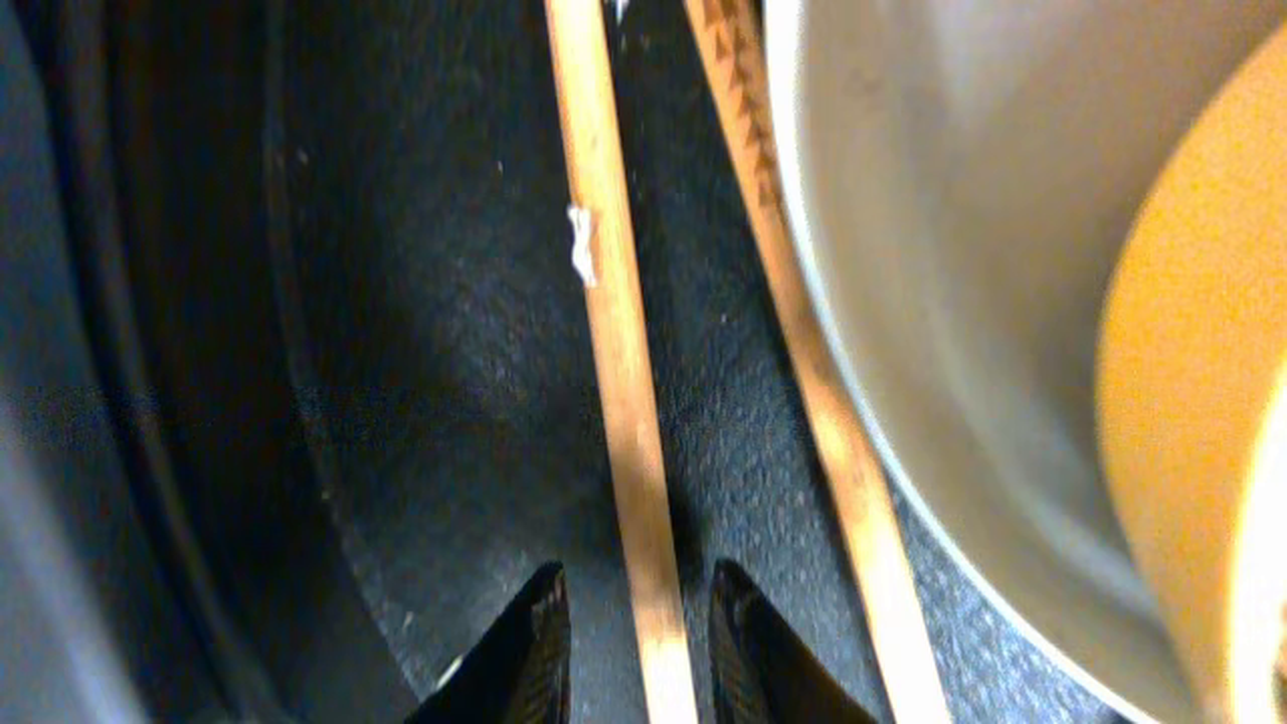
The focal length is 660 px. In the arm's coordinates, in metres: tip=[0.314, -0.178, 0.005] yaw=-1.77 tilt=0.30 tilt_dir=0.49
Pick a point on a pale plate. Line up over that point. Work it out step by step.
Pale plate: at (986, 117)
Going straight down, the gripper lands at: (646, 571)
Gap right in the picture ≈ 0.039 m
Gap up in the picture ≈ 0.066 m
Picture right, in the arm's axes = (cos(yaw), sin(yaw)) = (cos(-1.77), sin(-1.77)) = (-0.198, -0.980)
Picture up, in the arm's axes = (-sin(yaw), cos(yaw)) = (0.980, -0.198)
Move = gap right × picture right + gap up × picture up = 0.039 × (-0.198, -0.980) + 0.066 × (0.980, -0.198) = (0.057, -0.051) m
Target = tip + move = (0.314, -0.178) + (0.057, -0.051) = (0.371, -0.229) m
Distance to move = √(0.057² + (-0.051)²) = 0.076 m
Lined up to begin with (within 0.02 m)? 0.076 ≥ 0.02, so no
